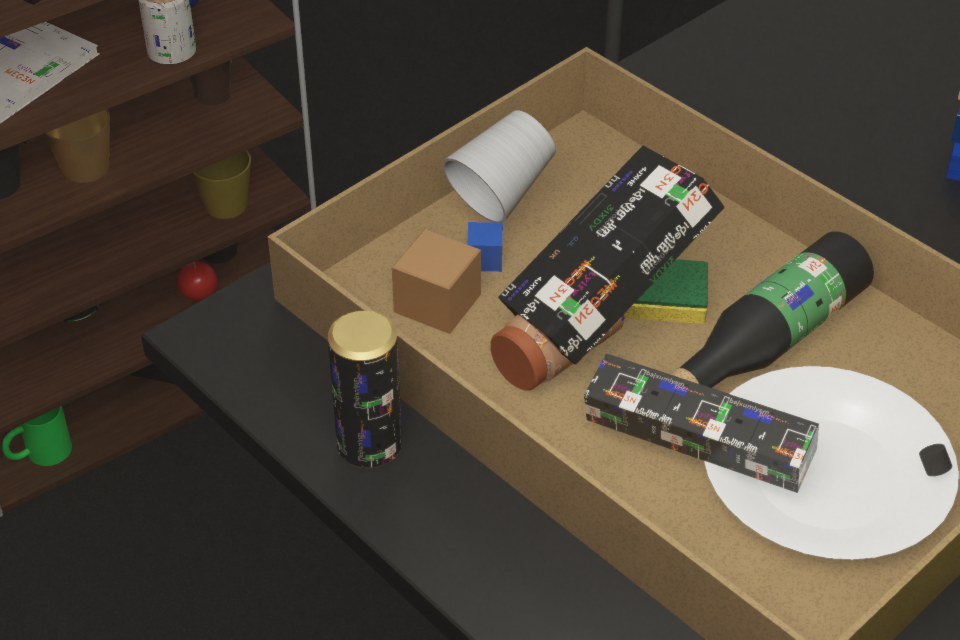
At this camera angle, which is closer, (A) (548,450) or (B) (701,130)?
(A) (548,450)

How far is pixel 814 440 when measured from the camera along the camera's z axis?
4.283 ft

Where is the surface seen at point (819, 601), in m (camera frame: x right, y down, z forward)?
(0.256, 0.212, 1.268)

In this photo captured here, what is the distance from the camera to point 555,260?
55.57 inches

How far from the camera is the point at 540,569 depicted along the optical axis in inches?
50.87

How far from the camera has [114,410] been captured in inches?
101.41

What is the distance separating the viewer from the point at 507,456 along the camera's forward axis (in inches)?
52.40

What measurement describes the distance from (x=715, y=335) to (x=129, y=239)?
1217 millimetres

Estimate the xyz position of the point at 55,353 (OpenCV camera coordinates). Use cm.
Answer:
(-61.7, 4.9, 244.7)

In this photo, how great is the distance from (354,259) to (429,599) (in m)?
0.38

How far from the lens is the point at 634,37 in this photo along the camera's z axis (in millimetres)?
3293

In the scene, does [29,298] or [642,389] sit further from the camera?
[29,298]

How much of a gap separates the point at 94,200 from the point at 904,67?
1.06m

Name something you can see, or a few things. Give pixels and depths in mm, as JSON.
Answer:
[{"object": "cube", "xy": [436, 281], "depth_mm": 1433}, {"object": "cap", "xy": [935, 460], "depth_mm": 1318}]

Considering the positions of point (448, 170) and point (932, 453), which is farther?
point (448, 170)

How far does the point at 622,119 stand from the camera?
1.66 metres

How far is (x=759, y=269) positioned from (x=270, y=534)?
3.644 ft

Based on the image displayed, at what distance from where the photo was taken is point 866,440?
137.7 cm
